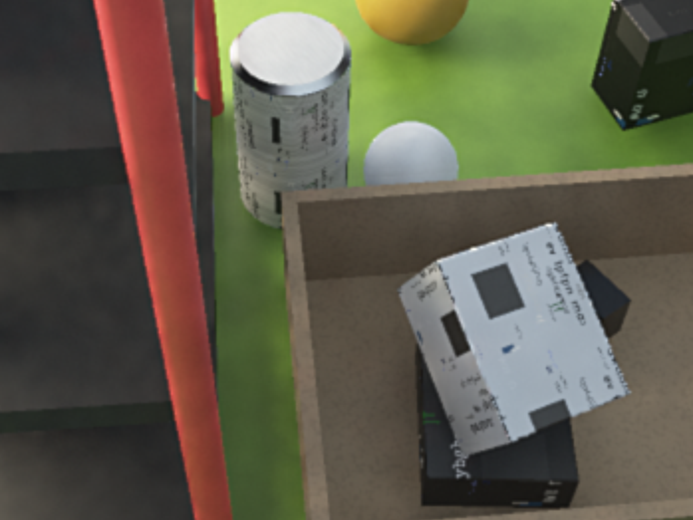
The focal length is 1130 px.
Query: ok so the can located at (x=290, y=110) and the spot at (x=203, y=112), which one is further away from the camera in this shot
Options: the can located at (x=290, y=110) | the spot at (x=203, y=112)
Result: the spot at (x=203, y=112)
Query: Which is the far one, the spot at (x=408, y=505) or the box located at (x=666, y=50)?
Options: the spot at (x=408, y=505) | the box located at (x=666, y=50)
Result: the box located at (x=666, y=50)
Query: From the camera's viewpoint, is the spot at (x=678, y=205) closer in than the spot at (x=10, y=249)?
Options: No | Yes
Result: No
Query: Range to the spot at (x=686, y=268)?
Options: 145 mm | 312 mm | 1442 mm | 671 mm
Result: 671 mm
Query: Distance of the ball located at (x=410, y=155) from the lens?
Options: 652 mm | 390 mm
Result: 652 mm
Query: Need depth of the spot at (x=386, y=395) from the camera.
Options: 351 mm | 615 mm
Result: 615 mm
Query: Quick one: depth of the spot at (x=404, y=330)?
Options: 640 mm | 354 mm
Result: 640 mm
